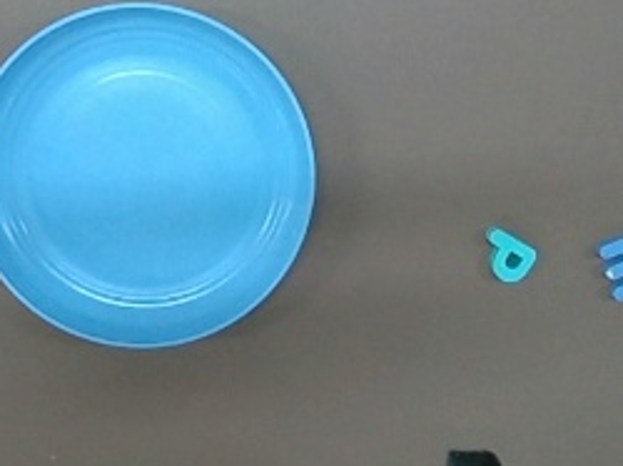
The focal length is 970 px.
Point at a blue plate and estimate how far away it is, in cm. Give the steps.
Location: (143, 165)
Endpoints: (139, 3), (139, 345)
Size in pixels = 345 − 3 = 342 px
Actual size ≈ 19.5 cm
Depth = focal length × actual size / size in pixels = 970 × 19.5 / 342 = 55.3 cm
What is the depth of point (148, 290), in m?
0.57
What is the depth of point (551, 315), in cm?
57.7
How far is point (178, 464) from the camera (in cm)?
58.8
